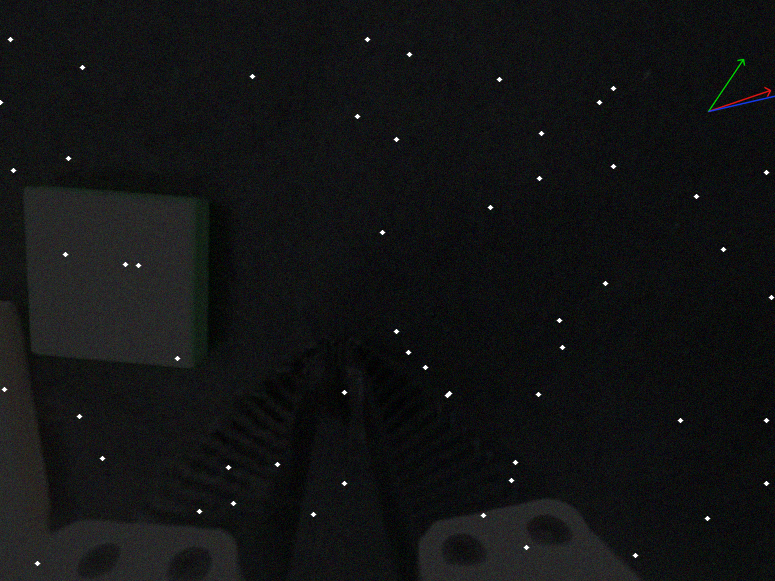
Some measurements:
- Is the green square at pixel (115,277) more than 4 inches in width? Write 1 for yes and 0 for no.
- 0
